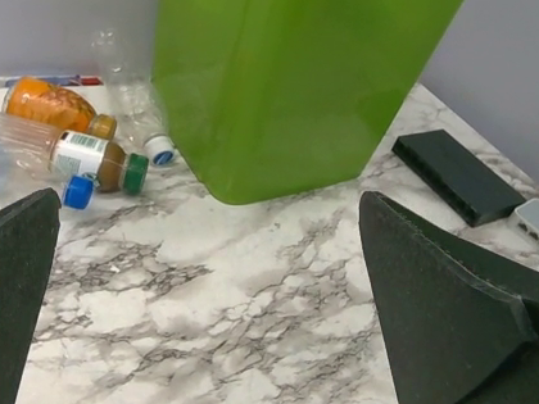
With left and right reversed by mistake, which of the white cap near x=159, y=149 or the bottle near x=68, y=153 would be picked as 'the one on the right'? The bottle.
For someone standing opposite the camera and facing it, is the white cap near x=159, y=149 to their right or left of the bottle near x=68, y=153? Left.
